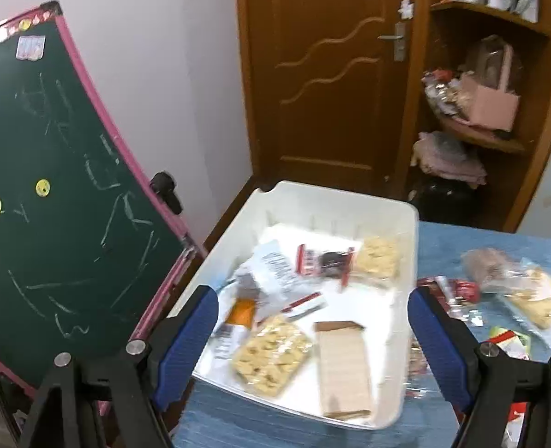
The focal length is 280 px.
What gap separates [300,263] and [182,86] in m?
0.878

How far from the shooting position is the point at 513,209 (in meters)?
0.700

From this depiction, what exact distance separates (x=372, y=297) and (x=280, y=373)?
17.2cm

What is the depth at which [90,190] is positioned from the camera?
458mm

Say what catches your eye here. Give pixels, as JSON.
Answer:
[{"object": "white bin", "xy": [404, 253]}]

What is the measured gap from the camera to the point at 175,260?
63.1 cm

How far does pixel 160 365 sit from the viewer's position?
6.9cm

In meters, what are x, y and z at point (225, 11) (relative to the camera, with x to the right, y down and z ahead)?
(-0.266, -0.984, 1.045)

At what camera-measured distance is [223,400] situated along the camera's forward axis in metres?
0.284

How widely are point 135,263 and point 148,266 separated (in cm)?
3.3

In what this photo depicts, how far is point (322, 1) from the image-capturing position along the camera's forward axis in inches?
39.48

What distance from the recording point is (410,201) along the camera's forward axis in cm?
128.6

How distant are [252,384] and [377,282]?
0.221 meters

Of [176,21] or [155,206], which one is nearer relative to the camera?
[155,206]

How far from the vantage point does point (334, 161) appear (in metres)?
1.557

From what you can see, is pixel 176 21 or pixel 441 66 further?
pixel 441 66

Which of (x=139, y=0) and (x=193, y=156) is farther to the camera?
(x=193, y=156)

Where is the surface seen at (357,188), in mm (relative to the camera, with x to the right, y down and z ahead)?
(482, -210, 1614)
